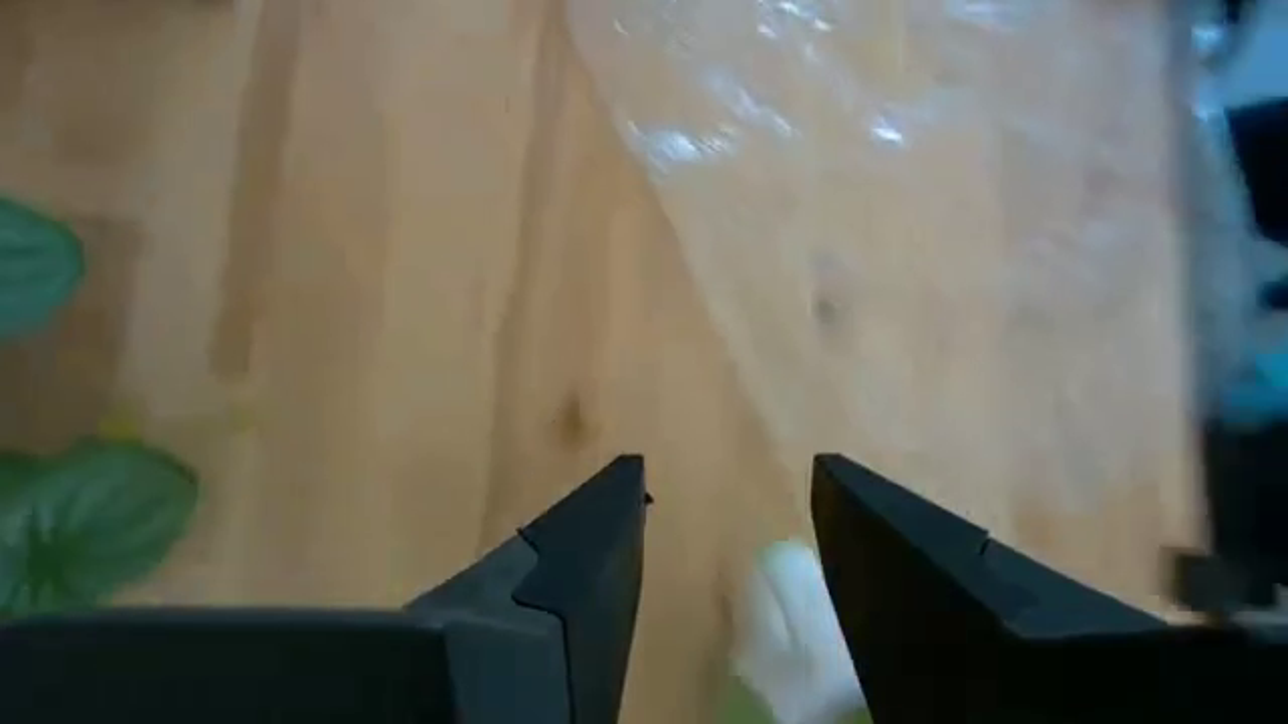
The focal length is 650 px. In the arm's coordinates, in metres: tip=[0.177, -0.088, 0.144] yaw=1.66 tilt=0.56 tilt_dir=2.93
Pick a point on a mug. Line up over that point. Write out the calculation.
Mug: at (783, 616)
Spot straight below the gripper: (607, 488)
Error right in the picture ~ 0.072 m
Error up in the picture ~ -0.051 m
Picture right, in the arm's axes = (cos(yaw), sin(yaw)) = (cos(1.66), sin(1.66)) = (-0.089, 0.996)
Picture up, in the arm's axes = (-sin(yaw), cos(yaw)) = (-0.996, -0.089)
Move = error right * picture right + error up * picture up = 0.072 * (-0.089, 0.996) + (-0.051) * (-0.996, -0.089) = (0.044, 0.076) m
Goal = tip + move = (0.177, -0.088) + (0.044, 0.076) = (0.221, -0.012) m
Distance to move = sqrt(0.044**2 + 0.076**2) = 0.088 m
Lined up before moving (within 0.02 m)? 0.088 >= 0.02, so no
